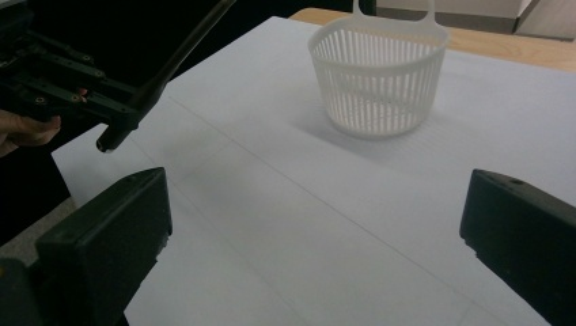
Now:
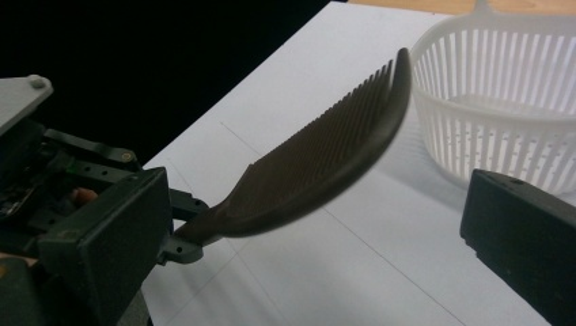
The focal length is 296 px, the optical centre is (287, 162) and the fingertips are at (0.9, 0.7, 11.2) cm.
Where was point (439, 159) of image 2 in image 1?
[332, 115]
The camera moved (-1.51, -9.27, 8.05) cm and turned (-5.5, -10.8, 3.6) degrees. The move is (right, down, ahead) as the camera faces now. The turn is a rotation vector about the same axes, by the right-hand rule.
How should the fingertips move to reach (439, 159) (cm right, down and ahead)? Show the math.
Match in image 1: (332, 115)
Lens distortion: small
Without the rotation = (332, 115) rotated by (5.5, 10.8, -3.6) degrees = (389, 77)
Shift in y = 77 - 159 = -82 px
Pixels from centre = 77 - 162 = -85 px
Depth = (focal length * move down - pixels from centre * move ahead) / shift = (296 * (-9.27) - (-85) * 8.05) / (-82) = (-2743.92 - (-684.25)) / (-82) = -2059.67 / (-82) = 25.1 cm
Right of the camera = (x - centre x) * depth / focal length = (439 - 287) * 25.1 / 296 = 12.9 cm
Down from the camera = (y - centre y) * depth / focal length = (159 - 162) * 25.1 / 296 = -0.3 cm
Offset = (right, down, depth) - fingertips = (12.9, -0.3, 25.1) - (0.9, 0.7, 11.2) = (12.0, -1.0, 13.9) cm
Between the fingers? no
